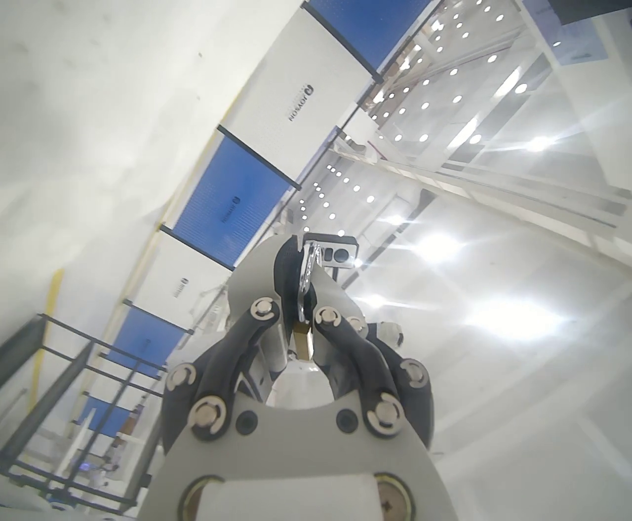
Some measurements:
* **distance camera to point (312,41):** 2.2 m
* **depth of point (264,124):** 2.6 m
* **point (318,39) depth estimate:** 2.2 m
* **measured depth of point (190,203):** 3.1 m
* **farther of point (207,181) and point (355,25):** Point (207,181)
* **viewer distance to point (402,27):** 2.2 m
